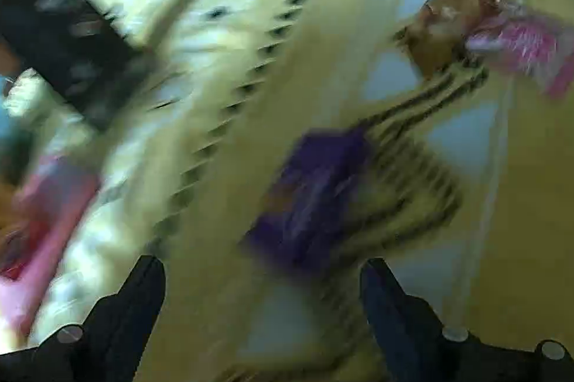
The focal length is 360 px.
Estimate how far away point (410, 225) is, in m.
0.145
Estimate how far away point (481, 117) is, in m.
0.147
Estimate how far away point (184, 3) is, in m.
0.379
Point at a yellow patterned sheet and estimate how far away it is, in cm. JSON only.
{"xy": [564, 207], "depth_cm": 10.6}
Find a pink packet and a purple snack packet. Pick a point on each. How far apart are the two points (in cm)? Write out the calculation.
Pink packet: at (526, 41), depth: about 14.7 cm
Purple snack packet: at (294, 231), depth: about 16.8 cm
Offset in the image plane: about 16.1 cm
Depth offset = 16.8 - 14.7 = 2.1 cm
Distance = sqrt(offset in the image plane^2 + depth offset^2) = sqrt(16.1^2 + 2.1^2) = 16.2 cm
